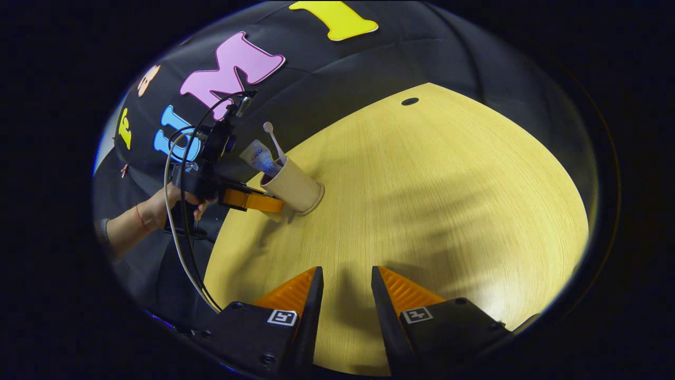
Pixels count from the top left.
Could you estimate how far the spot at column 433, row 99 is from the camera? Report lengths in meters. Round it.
Estimated at 0.32 meters.
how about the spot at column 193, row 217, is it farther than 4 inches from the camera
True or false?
True.
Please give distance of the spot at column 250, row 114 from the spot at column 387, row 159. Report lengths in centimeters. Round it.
~52 centimeters
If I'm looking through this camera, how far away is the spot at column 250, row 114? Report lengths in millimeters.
Roughly 485 millimeters.
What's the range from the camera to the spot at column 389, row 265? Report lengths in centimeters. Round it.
That's 17 centimeters.
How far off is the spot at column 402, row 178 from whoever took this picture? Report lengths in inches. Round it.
Somewhere near 9 inches.
